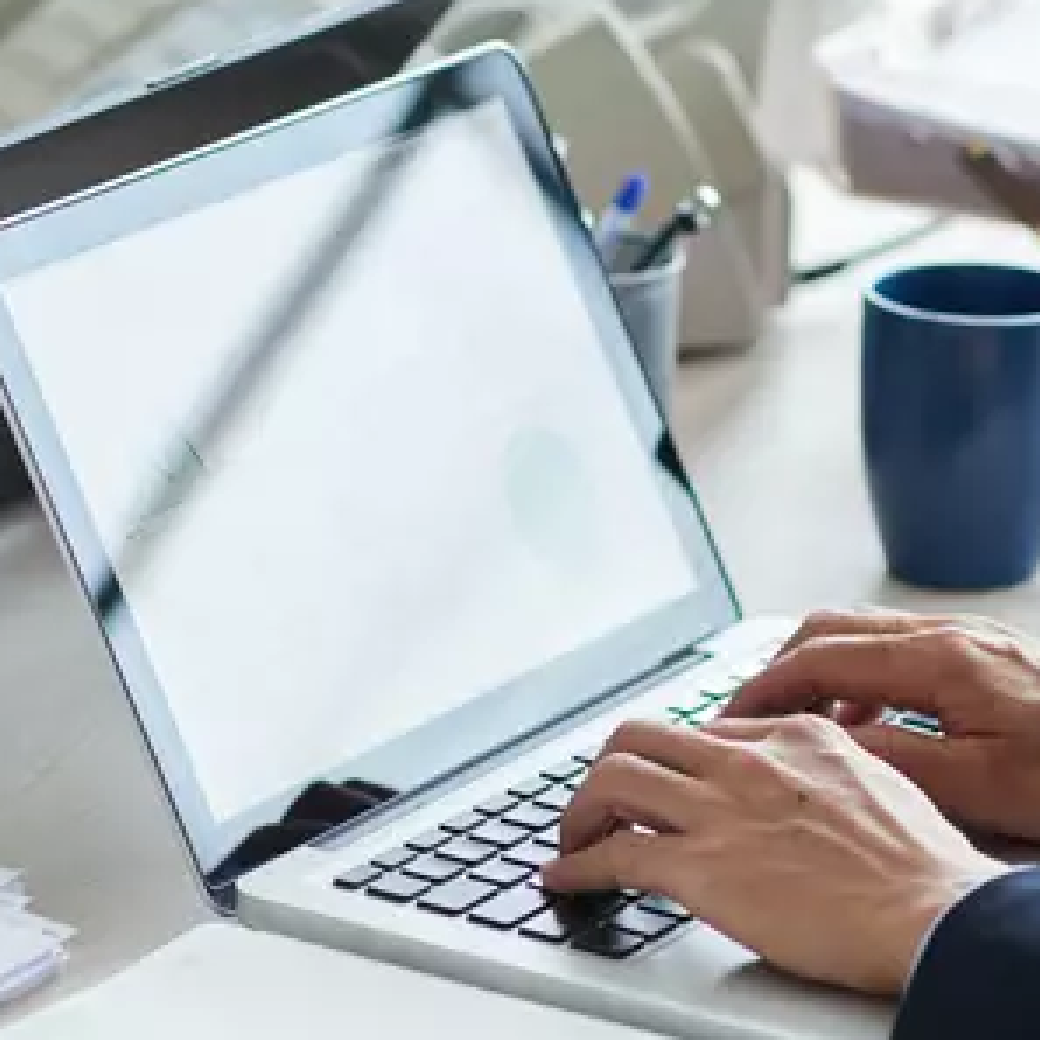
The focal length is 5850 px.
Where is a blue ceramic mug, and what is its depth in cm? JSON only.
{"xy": [989, 418], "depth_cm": 183.5}
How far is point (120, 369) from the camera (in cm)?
162.4
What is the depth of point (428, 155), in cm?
172.9
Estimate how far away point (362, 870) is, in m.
1.592
